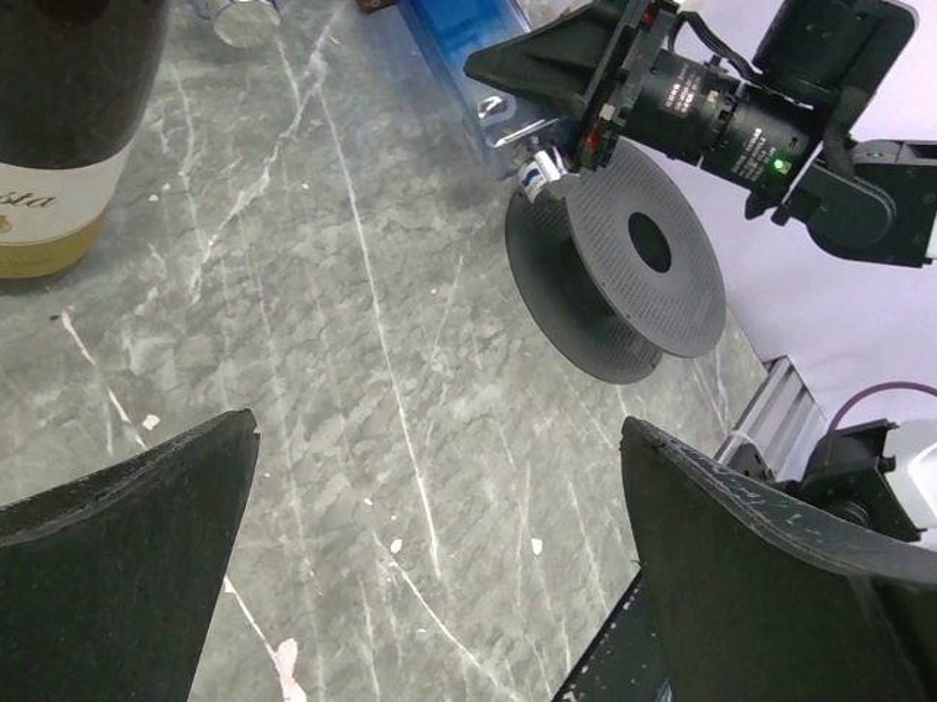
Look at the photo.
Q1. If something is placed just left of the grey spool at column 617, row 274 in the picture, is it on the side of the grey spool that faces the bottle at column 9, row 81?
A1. yes

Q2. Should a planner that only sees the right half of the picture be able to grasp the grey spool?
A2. yes

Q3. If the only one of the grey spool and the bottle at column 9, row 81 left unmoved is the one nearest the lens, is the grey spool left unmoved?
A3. no

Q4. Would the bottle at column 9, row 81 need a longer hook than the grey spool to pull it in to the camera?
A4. no

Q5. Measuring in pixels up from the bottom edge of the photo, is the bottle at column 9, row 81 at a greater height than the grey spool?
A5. yes

